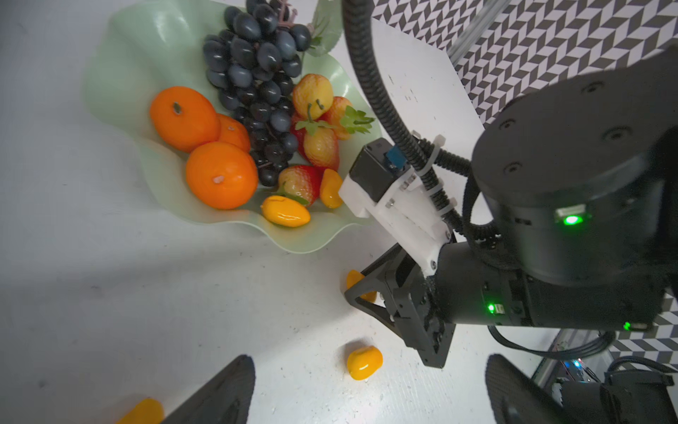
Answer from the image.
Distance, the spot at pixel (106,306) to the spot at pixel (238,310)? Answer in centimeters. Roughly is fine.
8 cm
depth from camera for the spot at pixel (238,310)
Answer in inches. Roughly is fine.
Estimated at 7 in.
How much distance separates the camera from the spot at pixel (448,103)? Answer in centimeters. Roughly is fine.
55 cm or so.
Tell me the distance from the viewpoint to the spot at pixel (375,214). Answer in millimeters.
The spot at pixel (375,214) sits about 164 mm away.
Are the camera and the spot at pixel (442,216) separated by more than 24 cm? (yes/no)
no
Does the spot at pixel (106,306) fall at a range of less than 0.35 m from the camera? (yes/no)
yes
